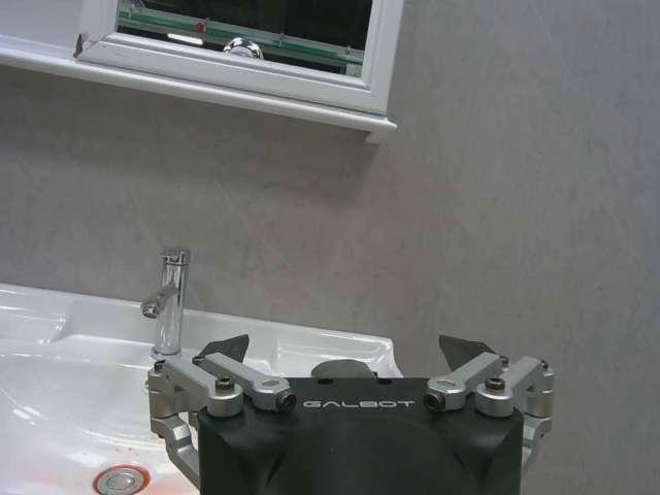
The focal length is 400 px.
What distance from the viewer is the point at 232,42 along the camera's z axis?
2.125 ft

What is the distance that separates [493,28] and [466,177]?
28.4cm

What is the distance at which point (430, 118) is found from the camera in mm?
757

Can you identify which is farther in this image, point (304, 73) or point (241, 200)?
point (241, 200)

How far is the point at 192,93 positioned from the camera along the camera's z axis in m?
0.616

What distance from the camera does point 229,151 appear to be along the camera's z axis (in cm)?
73.6

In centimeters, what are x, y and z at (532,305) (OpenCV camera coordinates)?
(41.7, 11.2, 80.2)

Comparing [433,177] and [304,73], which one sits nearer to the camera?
[304,73]

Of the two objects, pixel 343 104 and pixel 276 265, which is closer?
pixel 343 104

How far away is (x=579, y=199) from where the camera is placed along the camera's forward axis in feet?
2.593

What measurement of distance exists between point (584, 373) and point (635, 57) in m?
0.636

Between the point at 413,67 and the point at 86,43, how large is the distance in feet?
1.787

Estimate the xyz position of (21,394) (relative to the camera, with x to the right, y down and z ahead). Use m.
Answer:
(-0.460, 0.219, 0.605)

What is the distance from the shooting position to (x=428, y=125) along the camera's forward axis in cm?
75.8

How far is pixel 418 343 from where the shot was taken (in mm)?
794

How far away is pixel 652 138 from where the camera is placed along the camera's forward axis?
0.790 meters

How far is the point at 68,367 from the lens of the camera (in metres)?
0.629

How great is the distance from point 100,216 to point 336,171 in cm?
44.1

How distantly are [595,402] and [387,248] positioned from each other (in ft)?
1.808

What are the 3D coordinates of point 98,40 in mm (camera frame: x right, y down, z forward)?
(-341, -316, 601)

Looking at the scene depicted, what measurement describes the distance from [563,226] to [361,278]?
16.42 inches
